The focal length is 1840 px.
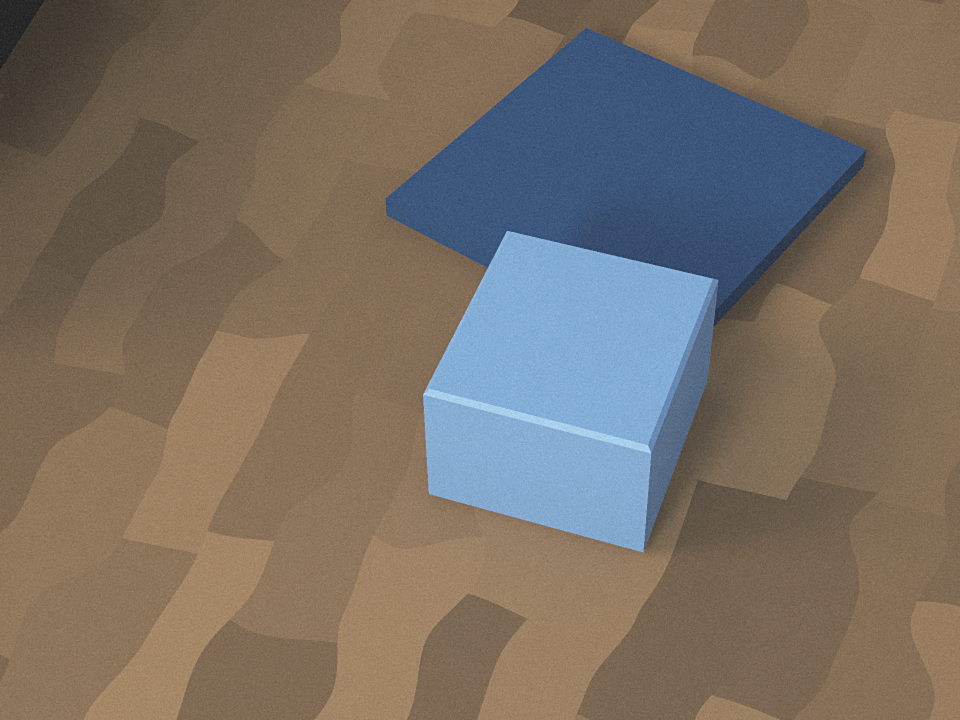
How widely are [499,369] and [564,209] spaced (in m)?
0.089

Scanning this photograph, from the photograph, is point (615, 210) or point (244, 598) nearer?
point (244, 598)

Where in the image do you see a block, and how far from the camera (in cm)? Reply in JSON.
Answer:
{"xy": [570, 389], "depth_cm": 38.7}

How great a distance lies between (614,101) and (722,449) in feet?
0.396

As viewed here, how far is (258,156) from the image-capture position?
1.622 feet

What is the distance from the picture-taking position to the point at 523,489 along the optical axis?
399 millimetres

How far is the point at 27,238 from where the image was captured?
1.554 feet

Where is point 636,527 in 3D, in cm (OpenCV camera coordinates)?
(3.4, 3.6, 39.5)

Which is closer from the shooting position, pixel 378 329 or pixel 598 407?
pixel 598 407

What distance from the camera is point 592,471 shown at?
1.268 feet

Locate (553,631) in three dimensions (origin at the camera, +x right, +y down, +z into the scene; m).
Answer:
(0.015, 0.057, 0.387)

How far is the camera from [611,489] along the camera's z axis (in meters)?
0.388

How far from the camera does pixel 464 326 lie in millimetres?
400

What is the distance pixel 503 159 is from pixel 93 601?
163 millimetres

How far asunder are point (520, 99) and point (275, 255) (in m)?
0.083

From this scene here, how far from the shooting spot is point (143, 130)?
1.649ft

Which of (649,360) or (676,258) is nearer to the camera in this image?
(649,360)

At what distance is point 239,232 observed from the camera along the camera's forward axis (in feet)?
1.555
